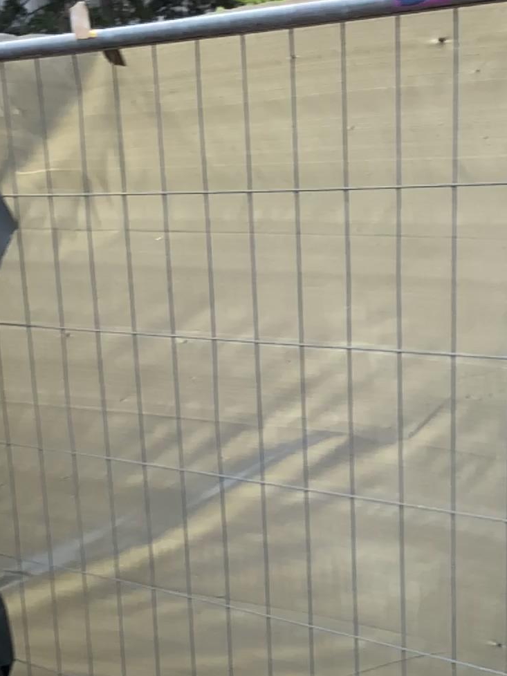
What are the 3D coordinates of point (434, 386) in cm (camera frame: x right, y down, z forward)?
(39, 10, 240)

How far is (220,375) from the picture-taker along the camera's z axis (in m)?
2.74

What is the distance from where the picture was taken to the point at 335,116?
7.34 feet

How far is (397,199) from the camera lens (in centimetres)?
227

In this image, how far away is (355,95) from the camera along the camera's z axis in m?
2.17

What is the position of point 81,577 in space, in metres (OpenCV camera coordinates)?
(-0.48, 0.67, 3.05)

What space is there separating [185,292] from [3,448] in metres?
0.79

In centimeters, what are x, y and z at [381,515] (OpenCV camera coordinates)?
(31, 42, 260)

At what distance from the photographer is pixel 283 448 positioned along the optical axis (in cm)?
269

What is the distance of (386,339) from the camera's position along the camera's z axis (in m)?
2.43

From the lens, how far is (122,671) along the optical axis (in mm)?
3029

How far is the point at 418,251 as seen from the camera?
7.53 ft

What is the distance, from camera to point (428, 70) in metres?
2.06
